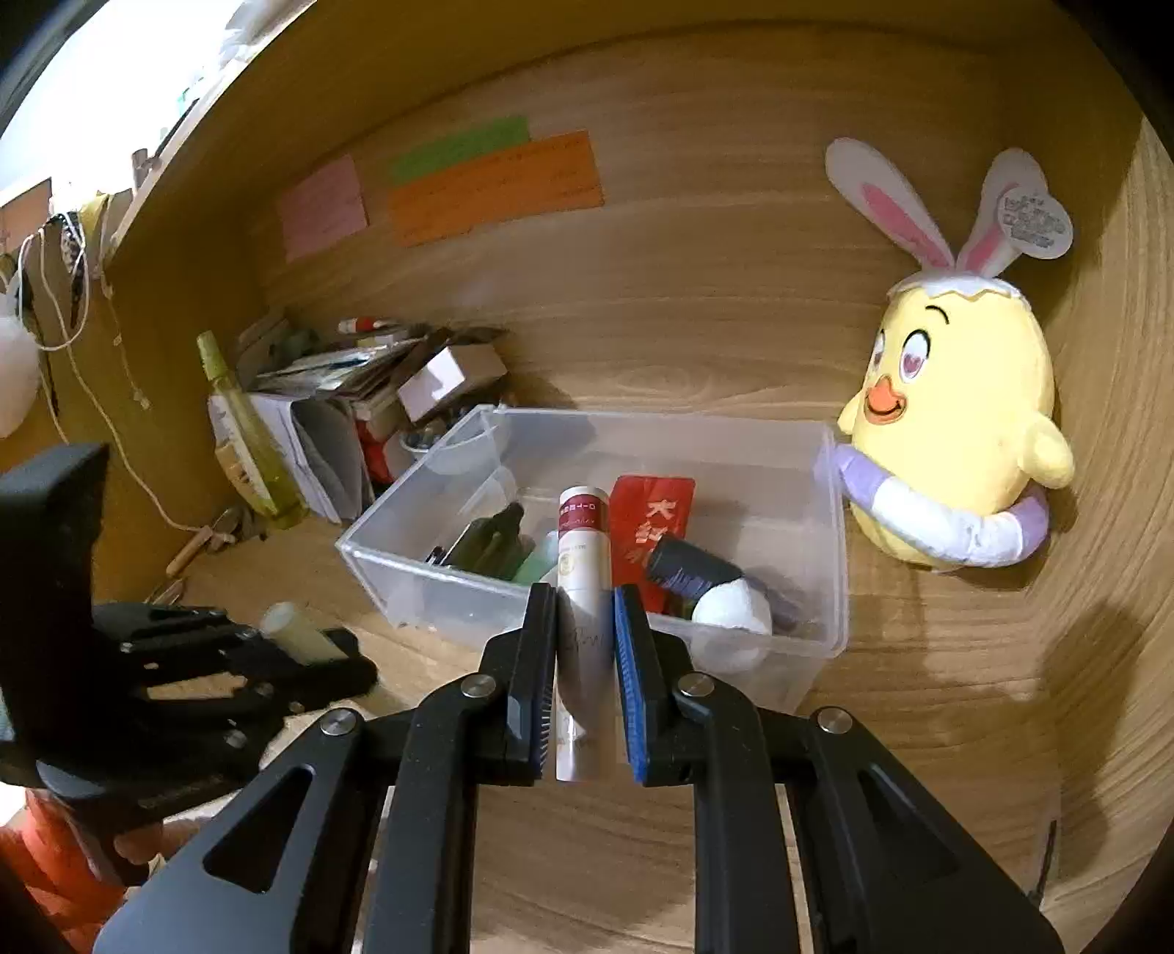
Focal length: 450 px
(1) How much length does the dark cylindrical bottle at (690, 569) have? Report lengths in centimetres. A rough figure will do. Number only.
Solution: 4
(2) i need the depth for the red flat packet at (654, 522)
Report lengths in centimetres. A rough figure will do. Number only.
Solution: 27
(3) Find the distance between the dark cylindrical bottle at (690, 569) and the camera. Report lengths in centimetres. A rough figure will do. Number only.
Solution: 21
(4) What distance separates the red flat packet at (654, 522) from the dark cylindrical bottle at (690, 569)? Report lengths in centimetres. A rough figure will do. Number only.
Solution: 6
